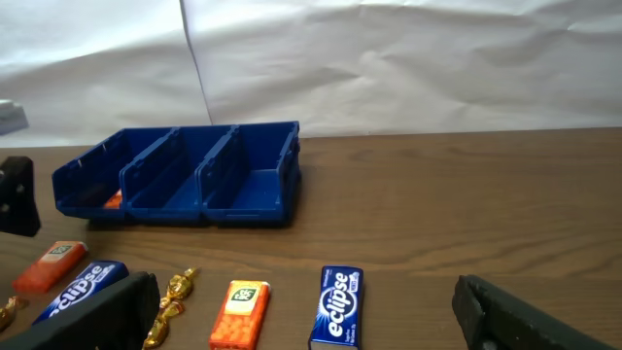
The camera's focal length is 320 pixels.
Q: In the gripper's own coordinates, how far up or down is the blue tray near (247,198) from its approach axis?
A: It's 16.6 cm down.
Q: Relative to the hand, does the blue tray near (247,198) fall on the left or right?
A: Easy: left.
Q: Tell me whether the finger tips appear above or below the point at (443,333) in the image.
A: In the image, the finger tips are above the point at (443,333).
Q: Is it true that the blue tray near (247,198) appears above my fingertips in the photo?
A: Yes.
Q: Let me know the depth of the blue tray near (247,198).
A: Looks like 45.0 cm.
